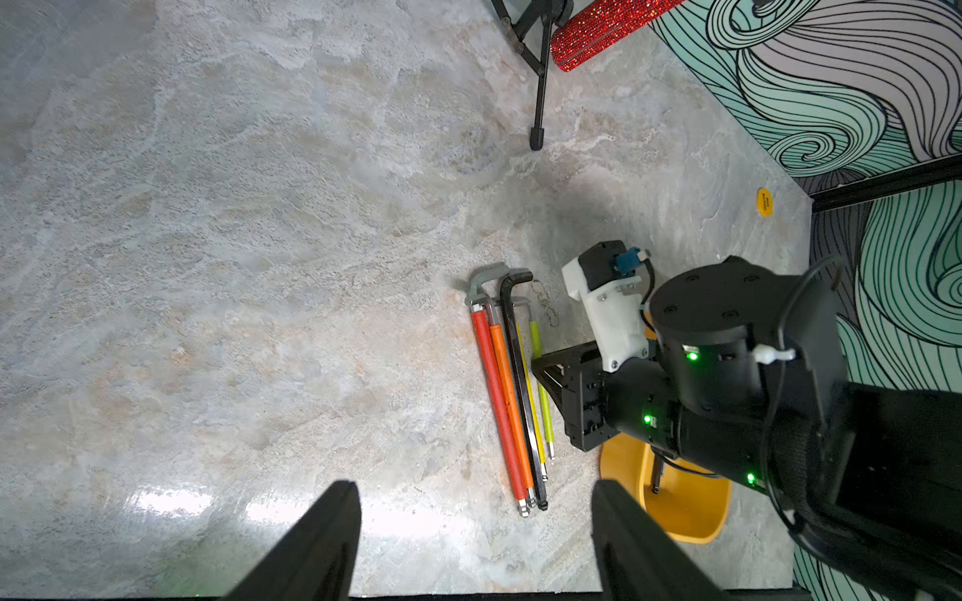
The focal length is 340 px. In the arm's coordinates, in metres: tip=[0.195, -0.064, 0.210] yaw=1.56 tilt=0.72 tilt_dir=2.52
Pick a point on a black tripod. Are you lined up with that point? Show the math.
Black tripod: at (516, 32)
Where the gripper would land if it went straight down: (361, 394)
Error right in the picture ≈ 0.143 m
Error up in the picture ≈ 0.346 m
Picture right, in the arm's axes = (cos(yaw), sin(yaw)) = (cos(1.56), sin(1.56)) = (0.011, 1.000)
Picture up, in the arm's axes = (-sin(yaw), cos(yaw)) = (-1.000, 0.011)
Move = error right · picture right + error up · picture up = 0.143 · (0.011, 1.000) + 0.346 · (-1.000, 0.011) = (-0.344, 0.147) m
Target = tip + move = (0.195, -0.064) + (-0.344, 0.147) = (-0.149, 0.083) m
Distance to move = √((-0.344)² + 0.147²) = 0.374 m
Lined up (within 0.02 m)? 0.374 ≥ 0.02, so no
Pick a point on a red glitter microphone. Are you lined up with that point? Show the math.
Red glitter microphone: at (609, 19)
Where the gripper would land if it went straight down: (361, 394)
Error right in the picture ≈ 0.191 m
Error up in the picture ≈ 0.311 m
Picture right, in the arm's axes = (cos(yaw), sin(yaw)) = (cos(1.56), sin(1.56)) = (0.011, 1.000)
Picture up, in the arm's axes = (-sin(yaw), cos(yaw)) = (-1.000, 0.011)
Move = error right · picture right + error up · picture up = 0.191 · (0.011, 1.000) + 0.311 · (-1.000, 0.011) = (-0.309, 0.194) m
Target = tip + move = (0.195, -0.064) + (-0.309, 0.194) = (-0.114, 0.130) m
Distance to move = √((-0.309)² + 0.194²) = 0.365 m
Lined up (within 0.02 m)? 0.365 ≥ 0.02, so no
